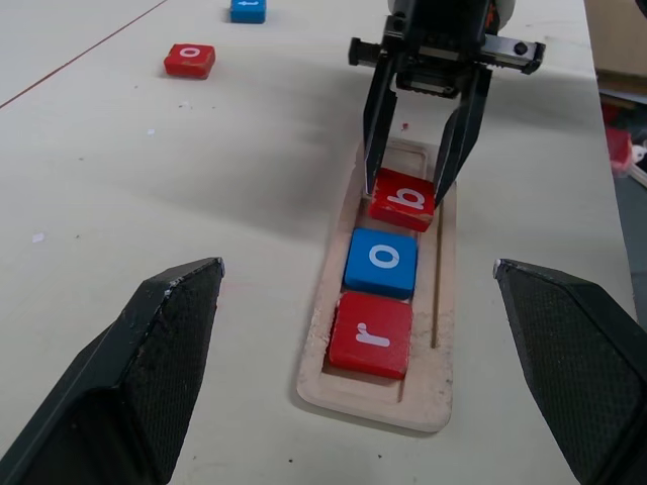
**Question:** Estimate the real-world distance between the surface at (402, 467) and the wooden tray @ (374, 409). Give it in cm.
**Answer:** 2.1 cm

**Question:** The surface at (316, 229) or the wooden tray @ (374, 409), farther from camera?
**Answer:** The surface at (316, 229)

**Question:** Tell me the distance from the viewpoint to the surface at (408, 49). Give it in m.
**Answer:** 0.199 m

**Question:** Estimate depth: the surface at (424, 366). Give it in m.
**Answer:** 0.155 m

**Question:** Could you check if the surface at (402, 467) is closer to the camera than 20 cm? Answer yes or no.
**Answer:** Yes

